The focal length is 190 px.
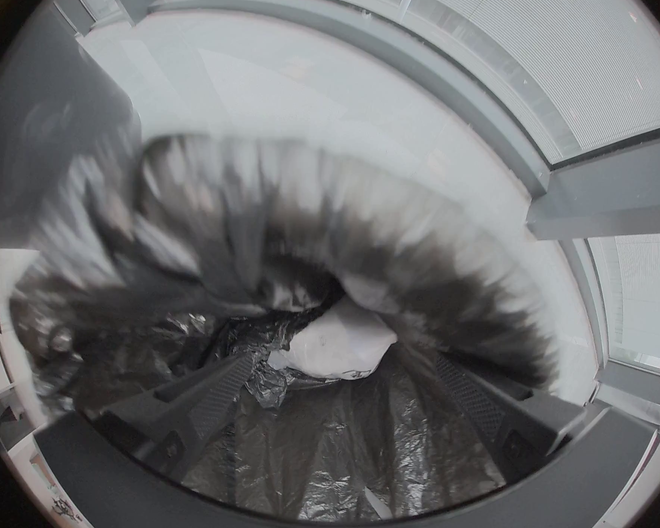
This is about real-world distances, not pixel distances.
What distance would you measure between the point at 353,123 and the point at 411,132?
0.314 ft

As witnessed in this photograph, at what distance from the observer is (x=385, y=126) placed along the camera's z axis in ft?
0.838

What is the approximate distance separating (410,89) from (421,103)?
0.104 feet

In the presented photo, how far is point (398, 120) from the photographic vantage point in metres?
0.255

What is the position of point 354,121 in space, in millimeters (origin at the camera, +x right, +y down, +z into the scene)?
(36, -216, 252)

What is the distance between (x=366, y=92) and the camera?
24.5 centimetres

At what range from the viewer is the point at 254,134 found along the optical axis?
0.808 ft

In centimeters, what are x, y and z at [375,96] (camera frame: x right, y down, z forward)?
(7.1, -27.0, 24.7)

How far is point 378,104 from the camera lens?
24.9 cm

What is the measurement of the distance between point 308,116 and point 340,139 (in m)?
0.062

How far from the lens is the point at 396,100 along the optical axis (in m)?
0.249

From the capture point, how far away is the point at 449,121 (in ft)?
0.847

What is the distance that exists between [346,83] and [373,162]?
0.152 m

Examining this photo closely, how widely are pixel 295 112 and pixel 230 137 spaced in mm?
105

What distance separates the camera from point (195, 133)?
235 millimetres

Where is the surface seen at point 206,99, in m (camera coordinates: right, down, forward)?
(-0.209, -0.270, 0.228)

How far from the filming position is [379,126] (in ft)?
0.836
